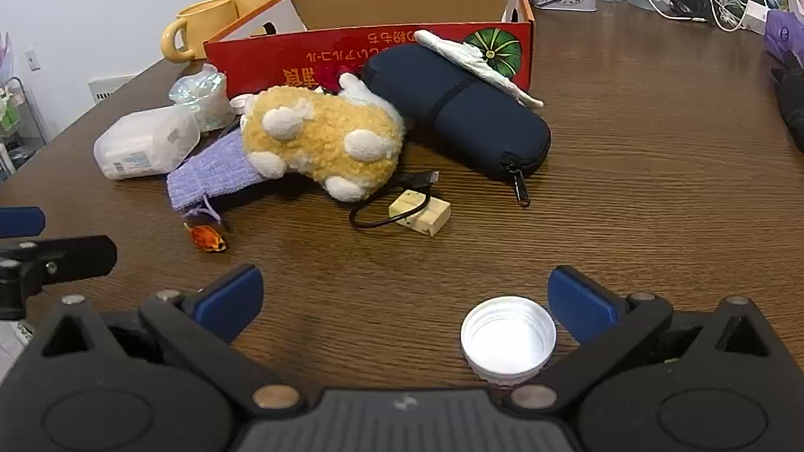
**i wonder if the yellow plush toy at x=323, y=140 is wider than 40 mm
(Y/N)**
Y

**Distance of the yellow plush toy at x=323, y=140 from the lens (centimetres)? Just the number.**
25.6

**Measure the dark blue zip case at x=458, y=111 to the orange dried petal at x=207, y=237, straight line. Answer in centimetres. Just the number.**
18.2

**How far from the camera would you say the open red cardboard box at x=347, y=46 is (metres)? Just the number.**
0.389

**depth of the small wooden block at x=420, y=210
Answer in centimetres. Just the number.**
25.5

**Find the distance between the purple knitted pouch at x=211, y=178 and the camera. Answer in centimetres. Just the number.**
27.9

